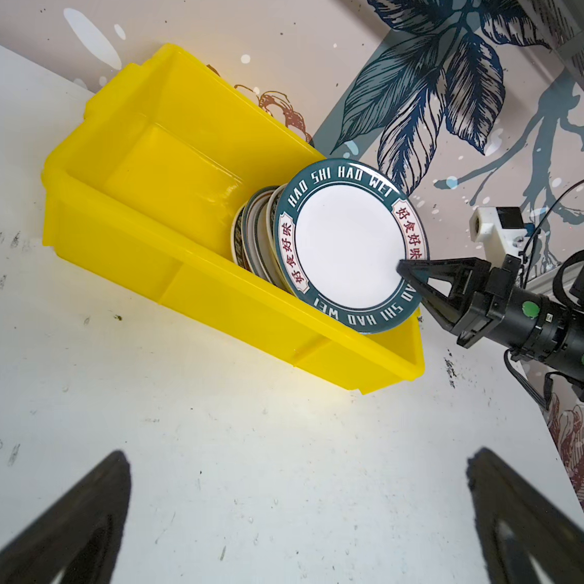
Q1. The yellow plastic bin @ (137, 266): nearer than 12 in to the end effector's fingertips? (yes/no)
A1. yes

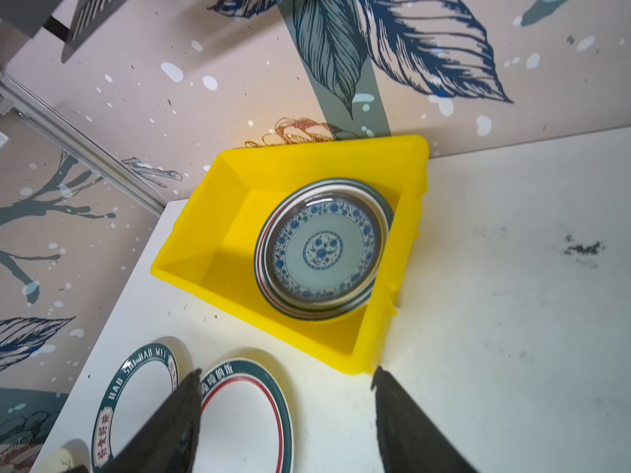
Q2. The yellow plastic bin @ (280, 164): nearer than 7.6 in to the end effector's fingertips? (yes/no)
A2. no

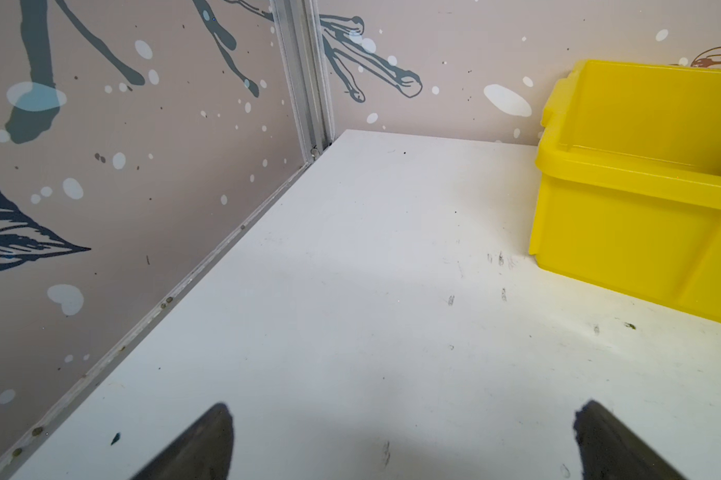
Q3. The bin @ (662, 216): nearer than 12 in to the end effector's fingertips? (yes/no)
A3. yes

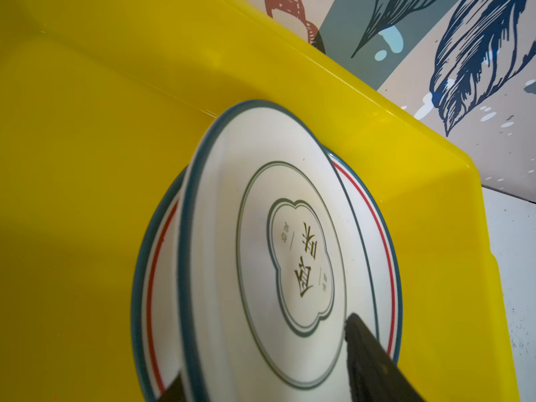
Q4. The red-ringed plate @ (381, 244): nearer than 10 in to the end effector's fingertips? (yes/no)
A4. yes

